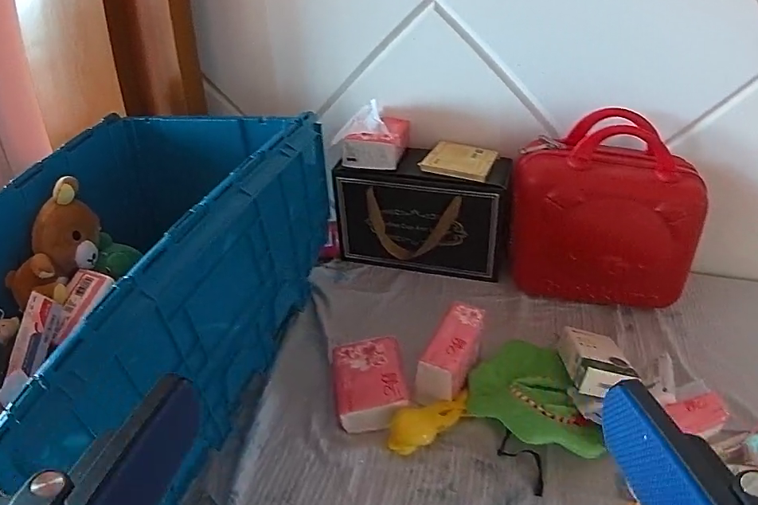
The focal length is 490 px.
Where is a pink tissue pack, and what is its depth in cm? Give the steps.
Location: (369, 381)
Endpoints: (335, 393), (404, 378)
Span in the image = √((404 − 335)² + (393 − 378)²) = 71 px
Real span ≈ 8.8 cm
Depth = focal length × real span / span in the image = 490 × 8.8 / 71 = 60.7 cm
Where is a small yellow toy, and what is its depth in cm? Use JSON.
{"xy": [413, 428], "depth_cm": 53.7}
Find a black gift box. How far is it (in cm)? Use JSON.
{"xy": [404, 216], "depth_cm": 78.1}
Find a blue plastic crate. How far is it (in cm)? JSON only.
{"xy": [223, 201], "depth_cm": 47.2}
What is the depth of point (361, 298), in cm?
79.0
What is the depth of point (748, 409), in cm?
54.1
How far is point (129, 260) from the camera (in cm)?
62.5
